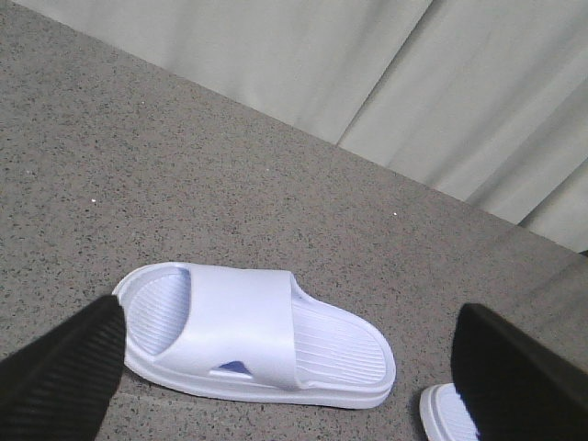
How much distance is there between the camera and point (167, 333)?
1.013ft

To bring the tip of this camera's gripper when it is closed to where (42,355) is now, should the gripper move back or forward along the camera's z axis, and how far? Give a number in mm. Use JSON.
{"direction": "back", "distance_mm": 35}

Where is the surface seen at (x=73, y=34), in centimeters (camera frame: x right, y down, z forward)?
(-25.1, -19.0, 51.8)

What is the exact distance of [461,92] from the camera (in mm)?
651

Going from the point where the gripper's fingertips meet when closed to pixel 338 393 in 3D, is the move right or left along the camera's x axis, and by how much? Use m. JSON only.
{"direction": "right", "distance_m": 0.034}

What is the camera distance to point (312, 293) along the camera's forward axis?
438 millimetres

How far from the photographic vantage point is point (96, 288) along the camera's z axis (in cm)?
33.0

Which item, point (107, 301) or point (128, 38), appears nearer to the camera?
point (107, 301)

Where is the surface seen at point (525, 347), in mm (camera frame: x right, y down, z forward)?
(46, 29, 92)

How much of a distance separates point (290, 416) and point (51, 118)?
331 mm

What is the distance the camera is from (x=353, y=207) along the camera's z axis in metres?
0.581

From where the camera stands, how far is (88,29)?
52.9 centimetres

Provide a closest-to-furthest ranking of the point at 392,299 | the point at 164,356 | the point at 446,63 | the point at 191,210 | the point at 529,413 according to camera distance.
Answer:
the point at 529,413, the point at 164,356, the point at 191,210, the point at 392,299, the point at 446,63

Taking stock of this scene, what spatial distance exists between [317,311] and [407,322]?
14.4 centimetres

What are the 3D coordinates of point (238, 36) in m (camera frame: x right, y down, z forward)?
(-0.070, -0.205, 0.563)

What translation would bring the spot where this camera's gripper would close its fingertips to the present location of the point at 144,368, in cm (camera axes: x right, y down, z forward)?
(-9.5, 7.3, 17.3)

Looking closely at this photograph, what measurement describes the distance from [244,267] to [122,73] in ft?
0.903

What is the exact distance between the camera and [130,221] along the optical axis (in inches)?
15.16

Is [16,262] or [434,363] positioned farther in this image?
[434,363]

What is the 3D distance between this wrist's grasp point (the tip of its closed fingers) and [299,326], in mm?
256

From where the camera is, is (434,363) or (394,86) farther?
(394,86)

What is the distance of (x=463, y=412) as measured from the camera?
39.5 cm

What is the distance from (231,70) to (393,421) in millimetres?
443

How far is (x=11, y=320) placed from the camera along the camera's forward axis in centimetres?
28.7

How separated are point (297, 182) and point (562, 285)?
0.501 meters

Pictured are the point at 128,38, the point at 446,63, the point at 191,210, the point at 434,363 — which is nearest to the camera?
the point at 191,210

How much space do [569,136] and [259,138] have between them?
0.478m
